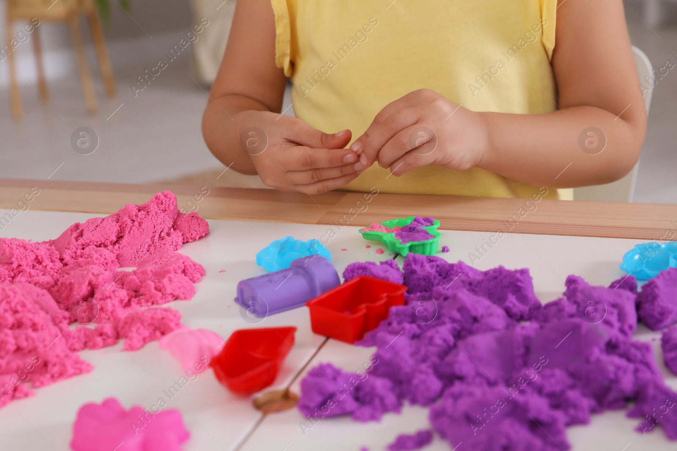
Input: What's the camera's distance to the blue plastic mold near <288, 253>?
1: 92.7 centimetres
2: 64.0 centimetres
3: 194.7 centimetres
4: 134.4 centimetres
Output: 2
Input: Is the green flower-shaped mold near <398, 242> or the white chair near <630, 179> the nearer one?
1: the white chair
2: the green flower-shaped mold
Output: 2
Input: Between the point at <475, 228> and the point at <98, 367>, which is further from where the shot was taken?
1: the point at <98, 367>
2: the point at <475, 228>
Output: 2
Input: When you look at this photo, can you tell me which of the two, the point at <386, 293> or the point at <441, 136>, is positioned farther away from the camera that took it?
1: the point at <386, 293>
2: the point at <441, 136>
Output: 2
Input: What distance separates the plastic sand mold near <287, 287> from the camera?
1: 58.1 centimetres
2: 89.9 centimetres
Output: 1
